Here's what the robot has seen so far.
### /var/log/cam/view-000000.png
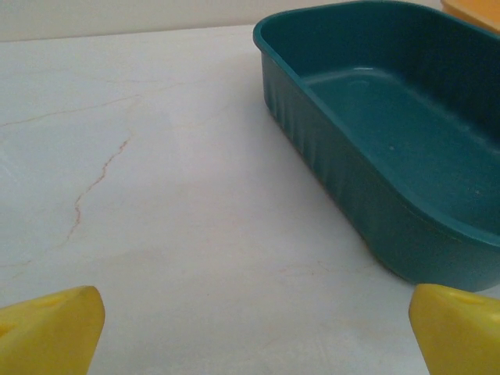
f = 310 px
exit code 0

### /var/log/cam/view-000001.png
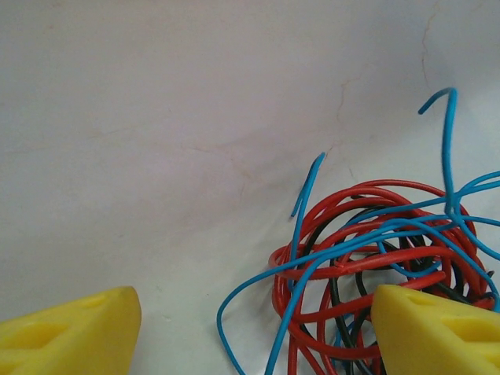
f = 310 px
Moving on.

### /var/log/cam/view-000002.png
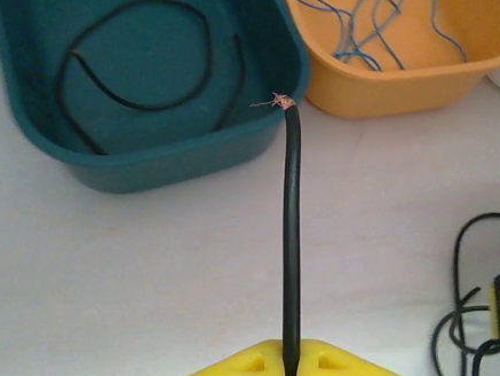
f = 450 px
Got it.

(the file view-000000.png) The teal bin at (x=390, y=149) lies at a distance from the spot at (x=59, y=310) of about 0.227m.
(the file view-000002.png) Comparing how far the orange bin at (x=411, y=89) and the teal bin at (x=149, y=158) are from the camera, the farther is the orange bin.
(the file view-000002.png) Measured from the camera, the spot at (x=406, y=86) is 0.278m away.
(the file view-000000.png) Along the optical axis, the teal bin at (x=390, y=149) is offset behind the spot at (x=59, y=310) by 0.156m.
